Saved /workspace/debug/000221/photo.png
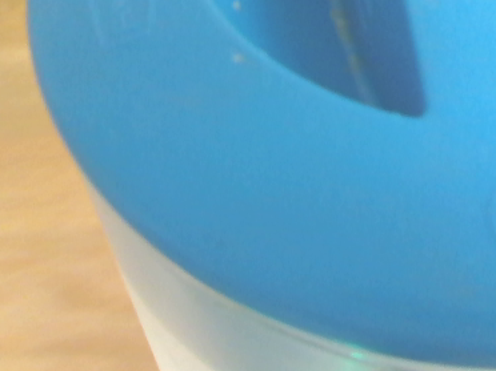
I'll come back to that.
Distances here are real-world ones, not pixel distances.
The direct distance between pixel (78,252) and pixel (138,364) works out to 61mm.
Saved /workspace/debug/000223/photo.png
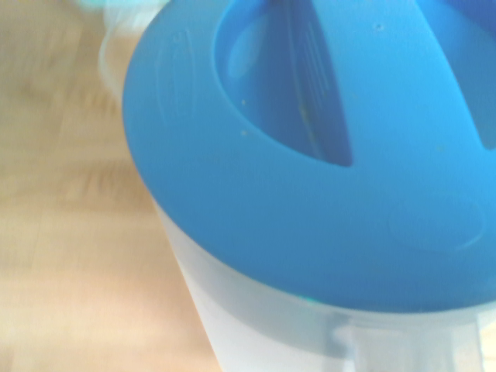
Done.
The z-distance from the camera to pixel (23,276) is 394mm.
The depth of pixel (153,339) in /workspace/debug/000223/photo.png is 373mm.
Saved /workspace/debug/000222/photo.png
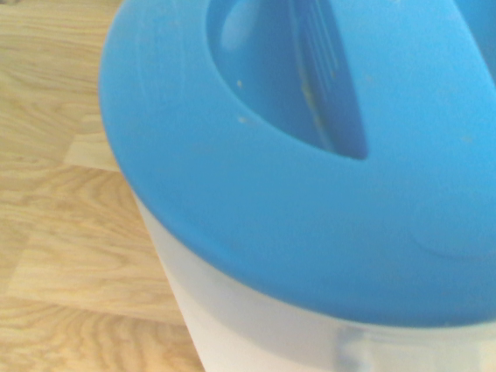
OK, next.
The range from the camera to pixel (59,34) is 445mm.
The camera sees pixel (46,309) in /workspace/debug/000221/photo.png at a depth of 379mm.
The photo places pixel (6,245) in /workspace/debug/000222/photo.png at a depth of 346mm.
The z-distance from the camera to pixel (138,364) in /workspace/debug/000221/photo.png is 369mm.
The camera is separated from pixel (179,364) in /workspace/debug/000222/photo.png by 308mm.
